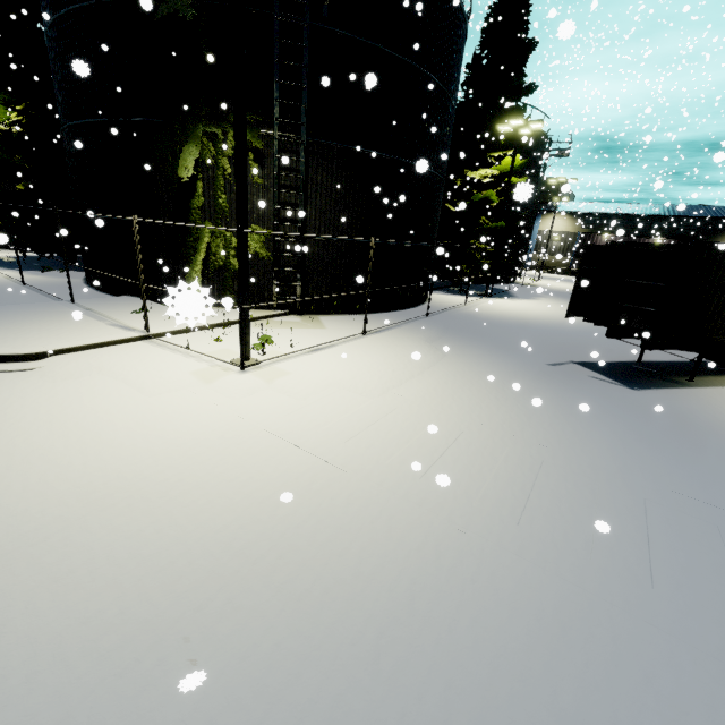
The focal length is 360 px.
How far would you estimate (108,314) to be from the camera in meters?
11.4

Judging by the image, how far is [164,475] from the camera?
195 inches

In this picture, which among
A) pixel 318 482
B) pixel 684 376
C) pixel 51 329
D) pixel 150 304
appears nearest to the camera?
pixel 318 482

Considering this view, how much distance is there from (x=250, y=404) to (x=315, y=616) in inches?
174

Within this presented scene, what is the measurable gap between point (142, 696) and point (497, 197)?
25.4 meters

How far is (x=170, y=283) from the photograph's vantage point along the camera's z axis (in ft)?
44.1

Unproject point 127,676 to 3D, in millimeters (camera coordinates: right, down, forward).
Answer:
(-1803, 2412, 2781)

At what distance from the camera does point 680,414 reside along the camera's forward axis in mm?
8570

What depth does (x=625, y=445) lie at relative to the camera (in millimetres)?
6887

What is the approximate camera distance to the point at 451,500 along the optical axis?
5000 mm

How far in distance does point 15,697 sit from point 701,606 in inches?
242

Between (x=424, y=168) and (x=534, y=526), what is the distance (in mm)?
4409

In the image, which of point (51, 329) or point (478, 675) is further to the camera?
point (51, 329)

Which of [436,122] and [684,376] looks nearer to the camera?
[684,376]

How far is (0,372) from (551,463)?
10810 millimetres

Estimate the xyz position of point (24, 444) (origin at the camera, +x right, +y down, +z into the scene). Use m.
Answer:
(-4.97, 1.21, 5.33)

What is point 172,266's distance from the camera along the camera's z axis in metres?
13.2

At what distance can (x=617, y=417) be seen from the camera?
808 cm

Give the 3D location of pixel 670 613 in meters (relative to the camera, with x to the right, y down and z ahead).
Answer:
(3.12, 2.55, 3.68)

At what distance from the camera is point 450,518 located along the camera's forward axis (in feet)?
15.3

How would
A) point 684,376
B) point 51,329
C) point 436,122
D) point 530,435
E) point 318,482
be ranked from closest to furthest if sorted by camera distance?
point 318,482 < point 530,435 < point 51,329 < point 684,376 < point 436,122

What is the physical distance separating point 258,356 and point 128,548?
5.99 m

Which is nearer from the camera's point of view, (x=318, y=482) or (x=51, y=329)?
(x=318, y=482)
